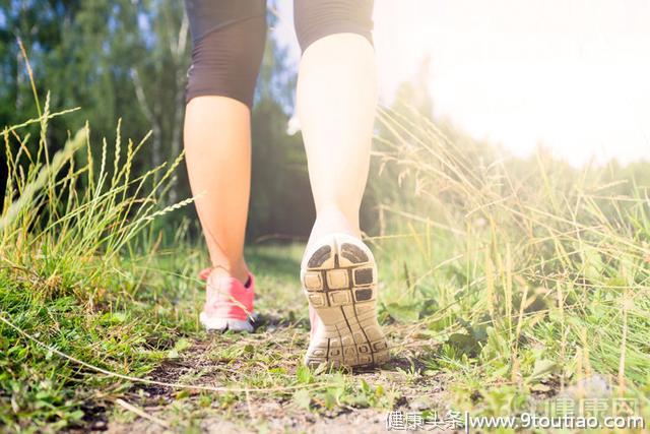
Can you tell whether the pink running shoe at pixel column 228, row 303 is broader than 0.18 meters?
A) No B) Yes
A
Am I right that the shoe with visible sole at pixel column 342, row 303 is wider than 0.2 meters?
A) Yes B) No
B
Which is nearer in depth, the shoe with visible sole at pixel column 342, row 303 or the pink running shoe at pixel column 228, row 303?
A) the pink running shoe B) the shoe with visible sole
B
